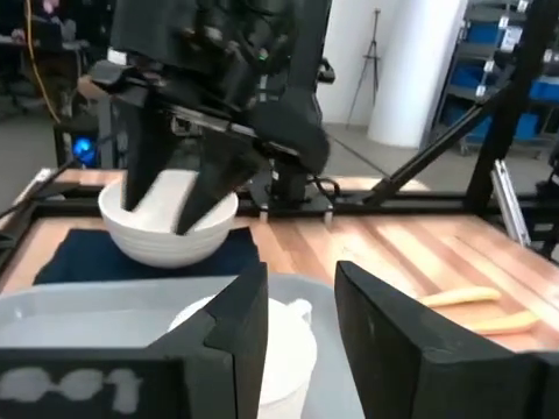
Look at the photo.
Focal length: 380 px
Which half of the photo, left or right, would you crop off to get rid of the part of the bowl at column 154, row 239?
left

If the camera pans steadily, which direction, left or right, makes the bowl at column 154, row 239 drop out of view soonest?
right

